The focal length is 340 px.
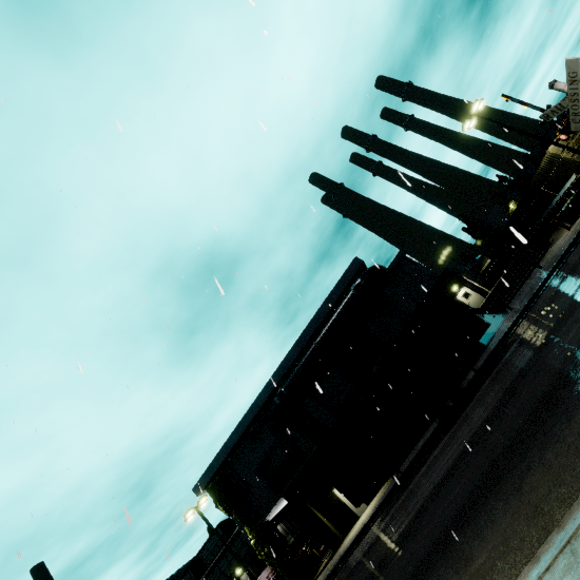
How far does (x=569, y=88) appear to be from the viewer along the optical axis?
407cm

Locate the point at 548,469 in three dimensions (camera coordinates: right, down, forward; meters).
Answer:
(4.23, 2.94, 5.23)

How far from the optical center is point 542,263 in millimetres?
23653

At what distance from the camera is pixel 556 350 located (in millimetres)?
8864

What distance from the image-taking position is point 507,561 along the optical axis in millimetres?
4613

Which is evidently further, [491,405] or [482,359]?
[482,359]

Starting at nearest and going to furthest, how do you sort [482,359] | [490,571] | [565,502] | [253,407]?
[565,502]
[490,571]
[482,359]
[253,407]

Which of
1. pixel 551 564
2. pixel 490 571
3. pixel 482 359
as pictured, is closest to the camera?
pixel 551 564

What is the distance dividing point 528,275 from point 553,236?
9.61 meters

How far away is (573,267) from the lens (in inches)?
558

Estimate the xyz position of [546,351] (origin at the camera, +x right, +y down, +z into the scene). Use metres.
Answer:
(7.58, 1.84, 9.59)

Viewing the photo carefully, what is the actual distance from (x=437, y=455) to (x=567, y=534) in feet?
40.0

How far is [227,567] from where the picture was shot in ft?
110

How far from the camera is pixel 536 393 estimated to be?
8.07 m

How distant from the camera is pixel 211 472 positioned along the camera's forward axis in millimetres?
25625

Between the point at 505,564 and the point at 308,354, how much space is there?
19.8 metres

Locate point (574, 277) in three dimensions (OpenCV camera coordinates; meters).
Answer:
(11.02, -0.44, 12.67)

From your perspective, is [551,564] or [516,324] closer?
[551,564]

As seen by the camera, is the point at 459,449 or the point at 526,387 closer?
the point at 526,387

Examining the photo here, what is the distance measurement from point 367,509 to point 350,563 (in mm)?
5953

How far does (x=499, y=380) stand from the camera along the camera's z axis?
1278cm

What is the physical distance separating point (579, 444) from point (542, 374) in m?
4.28

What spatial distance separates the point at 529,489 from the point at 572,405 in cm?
181
